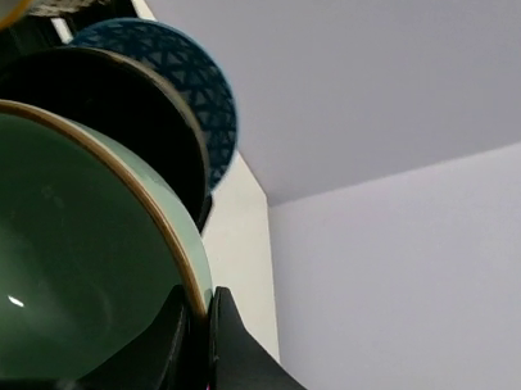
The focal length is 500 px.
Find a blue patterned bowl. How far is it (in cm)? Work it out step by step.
Pixel: (150, 42)
Opposite edges: (110, 19), (235, 148)
Size in the image = sqrt((235 - 110)^2 + (148 - 19)^2) = 180 px
Physical size ≈ 9.8 cm
Depth = focal length * physical size / size in the image = 500 * 9.8 / 180 = 27.2 cm
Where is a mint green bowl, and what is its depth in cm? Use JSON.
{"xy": [30, 244], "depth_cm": 18.3}
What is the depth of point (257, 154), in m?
0.866
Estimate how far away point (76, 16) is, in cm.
32.3
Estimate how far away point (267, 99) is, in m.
0.758
